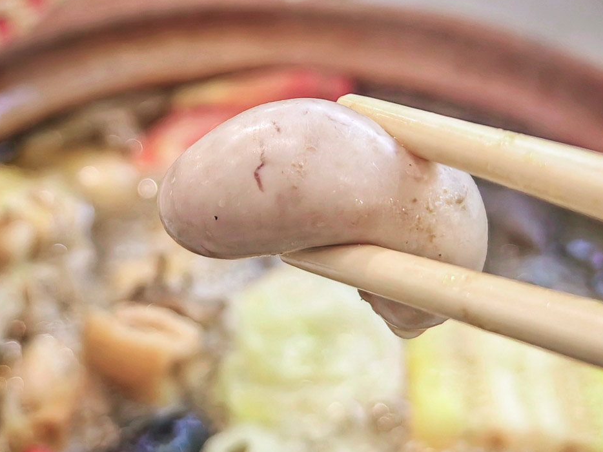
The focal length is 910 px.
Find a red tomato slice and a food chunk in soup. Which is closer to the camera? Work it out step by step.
Red tomato slice: at (228, 105), depth: about 24.9 cm
Food chunk in soup: at (321, 193), depth: about 11.5 cm
Depths: 11.5 < 24.9
Closer: food chunk in soup
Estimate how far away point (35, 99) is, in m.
0.242
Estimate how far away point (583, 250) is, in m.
0.227
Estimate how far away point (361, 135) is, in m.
0.116
